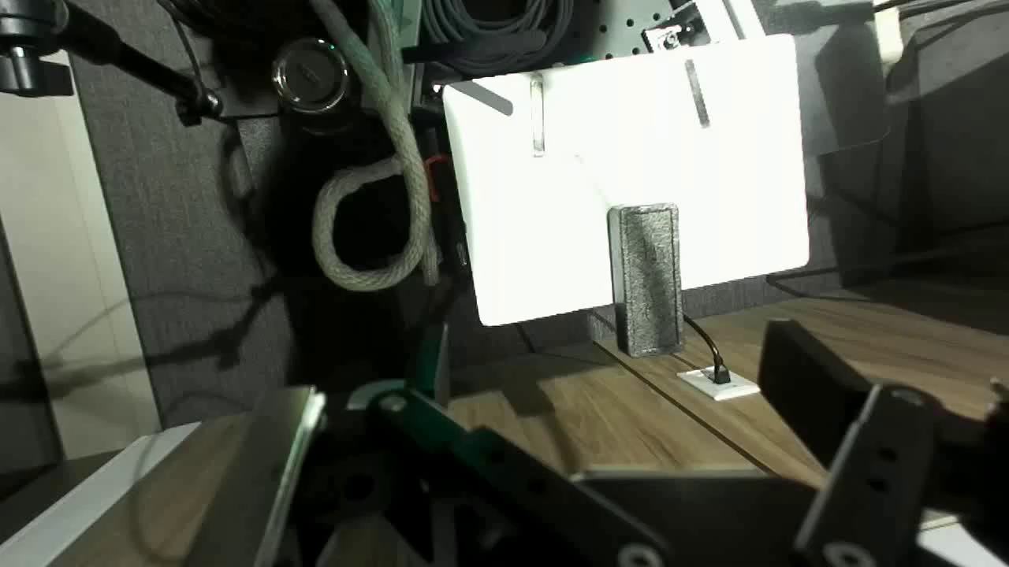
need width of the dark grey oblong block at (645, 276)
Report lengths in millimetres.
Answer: 57 millimetres
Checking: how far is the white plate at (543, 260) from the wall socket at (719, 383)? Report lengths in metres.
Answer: 0.642 metres
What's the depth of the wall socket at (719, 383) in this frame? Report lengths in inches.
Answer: 39.2 inches
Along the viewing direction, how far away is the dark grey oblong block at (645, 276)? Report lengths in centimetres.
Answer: 48.6 centimetres
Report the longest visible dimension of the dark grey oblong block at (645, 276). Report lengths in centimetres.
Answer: 12.7 centimetres
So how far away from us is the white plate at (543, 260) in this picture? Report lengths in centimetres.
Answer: 48.4 centimetres
